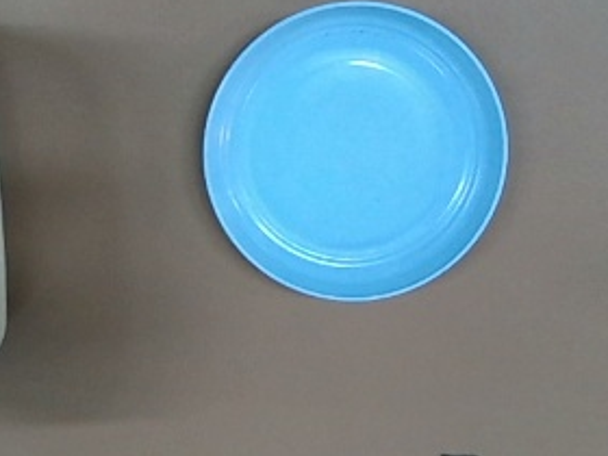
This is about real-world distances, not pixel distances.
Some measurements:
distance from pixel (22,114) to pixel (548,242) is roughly 14.7 inches
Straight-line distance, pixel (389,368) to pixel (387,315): 1.5 inches.
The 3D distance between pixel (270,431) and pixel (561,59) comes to 13.1 inches.
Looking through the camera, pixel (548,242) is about 23.7 inches away.
